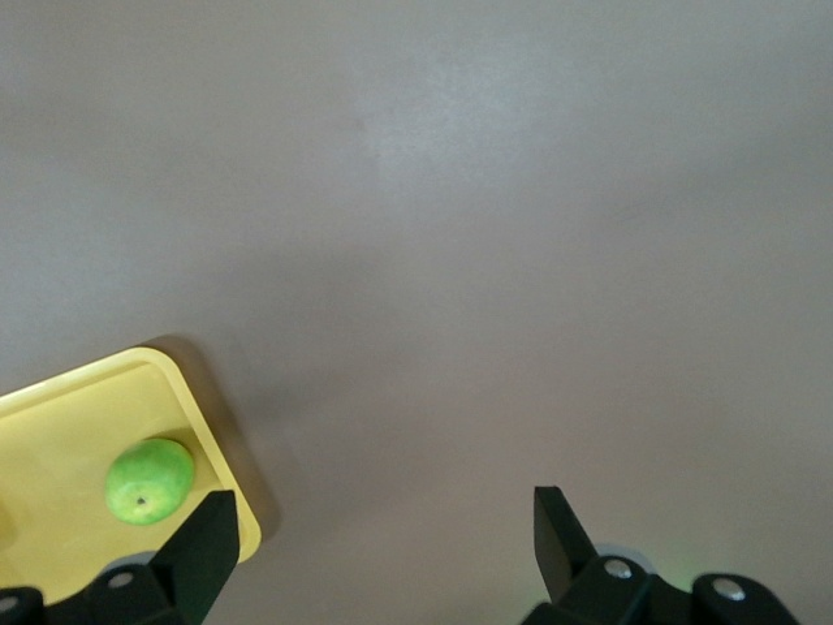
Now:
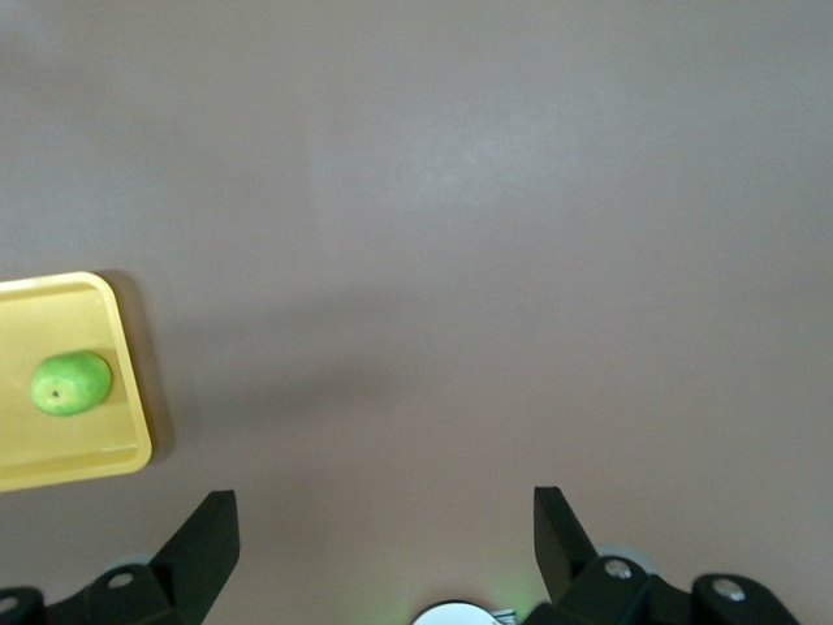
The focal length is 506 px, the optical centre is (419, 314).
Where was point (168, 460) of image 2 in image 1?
[278, 533]
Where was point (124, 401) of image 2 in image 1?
[214, 481]
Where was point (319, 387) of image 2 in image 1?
[433, 413]
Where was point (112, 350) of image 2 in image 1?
[187, 428]
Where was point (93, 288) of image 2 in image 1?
[147, 363]
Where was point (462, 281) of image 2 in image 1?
[575, 256]
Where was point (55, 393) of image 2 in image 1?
[140, 501]
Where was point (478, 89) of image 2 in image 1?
[559, 20]
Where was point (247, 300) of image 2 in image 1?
[332, 333]
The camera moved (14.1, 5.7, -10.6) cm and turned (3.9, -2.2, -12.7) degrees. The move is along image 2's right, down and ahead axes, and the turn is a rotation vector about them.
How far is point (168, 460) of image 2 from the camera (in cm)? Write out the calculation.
Match in image 1: (278, 533)
Lens distortion: small
With the camera's turn undone = (278, 533) rotated by (-3.9, 2.2, 12.7) degrees = (246, 537)
Disparity in x = 246 - 168 = 78 px
Pixels from centre = 246 - 419 = -173 px
Depth = (focal length * move right - pixels from centre * move ahead) / disparity = (506 * 14.1 - (-173) * (-10.6)) / 78 = (7134.6 - 1833.8) / 78 = 5300.8 / 78 = 68.0 cm
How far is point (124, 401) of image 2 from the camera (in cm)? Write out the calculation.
Match in image 1: (214, 481)
Lens distortion: small
With the camera's turn undone = (214, 481) rotated by (-3.9, 2.2, 12.7) degrees = (197, 469)
Disparity in x = 197 - 124 = 73 px
Pixels from centre = 197 - 419 = -222 px
Depth = (focal length * move right - pixels from centre * move ahead) / disparity = (506 * 14.1 - (-222) * (-10.6)) / 73 = (7134.6 - 2353.2) / 73 = 4781.4 / 73 = 65.5 cm
